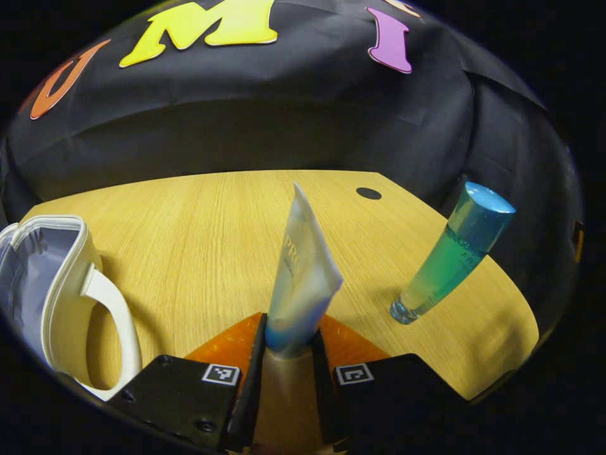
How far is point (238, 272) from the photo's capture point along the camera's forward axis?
0.178 metres

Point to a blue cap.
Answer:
[481, 216]

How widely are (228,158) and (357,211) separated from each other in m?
0.274

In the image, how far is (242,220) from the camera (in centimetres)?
24.8

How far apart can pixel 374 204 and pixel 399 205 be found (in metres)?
0.061

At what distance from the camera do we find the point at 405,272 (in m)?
0.208

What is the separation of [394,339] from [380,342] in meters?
0.015

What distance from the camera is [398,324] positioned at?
15.3cm

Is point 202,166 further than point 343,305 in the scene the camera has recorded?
Yes

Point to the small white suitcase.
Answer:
(56, 285)

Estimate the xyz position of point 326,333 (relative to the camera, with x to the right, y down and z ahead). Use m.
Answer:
(0.015, 0.073, 0.106)

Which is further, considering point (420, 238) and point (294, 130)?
point (294, 130)

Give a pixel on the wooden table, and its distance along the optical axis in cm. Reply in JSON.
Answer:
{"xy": [205, 241], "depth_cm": 20.6}

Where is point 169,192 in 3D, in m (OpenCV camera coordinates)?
(-0.233, -0.071, 0.289)

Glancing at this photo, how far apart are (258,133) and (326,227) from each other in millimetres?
254

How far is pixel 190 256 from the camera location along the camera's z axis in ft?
0.599

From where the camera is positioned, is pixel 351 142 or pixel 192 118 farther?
pixel 351 142

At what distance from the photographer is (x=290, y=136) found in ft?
1.209

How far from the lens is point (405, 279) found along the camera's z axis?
201 millimetres

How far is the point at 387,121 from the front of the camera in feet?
1.293
